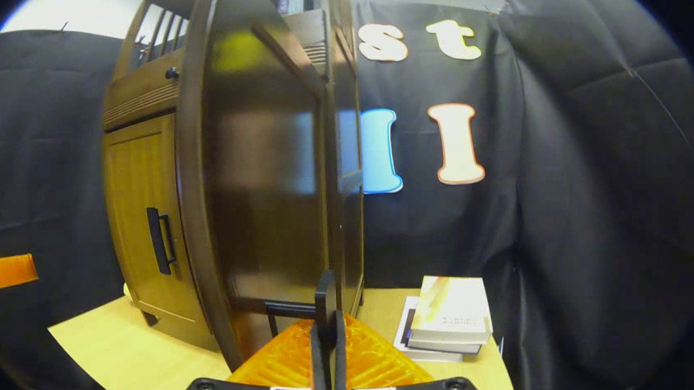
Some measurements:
**Question:** Camera-to-spot at pixel <369, 284> range?
**Answer:** 888 millimetres

**Question:** Of the spot at pixel <365, 378> and the spot at pixel <337, 74>, which sits deeper in the scene?
**Answer:** the spot at pixel <337, 74>

**Question:** The spot at pixel <194, 67> or the spot at pixel <431, 283>, which one's closer?
**Answer:** the spot at pixel <194, 67>

